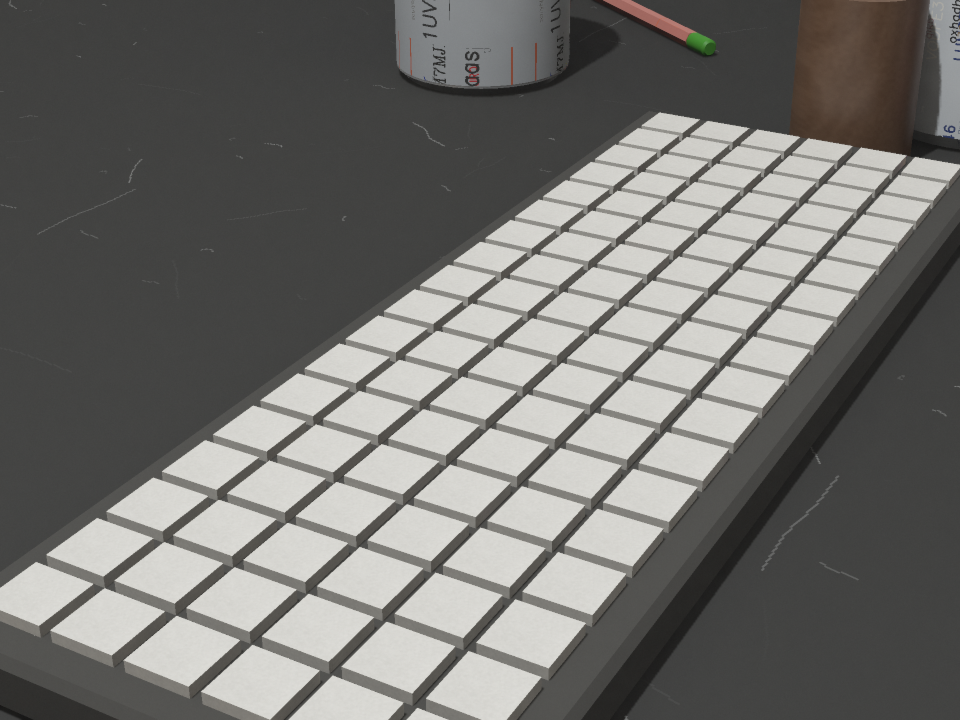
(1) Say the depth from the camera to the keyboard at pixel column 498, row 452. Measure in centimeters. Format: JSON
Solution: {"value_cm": 37}
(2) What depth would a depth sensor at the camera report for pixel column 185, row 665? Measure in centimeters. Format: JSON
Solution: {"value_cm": 30}
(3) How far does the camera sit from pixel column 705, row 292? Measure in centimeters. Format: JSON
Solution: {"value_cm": 45}
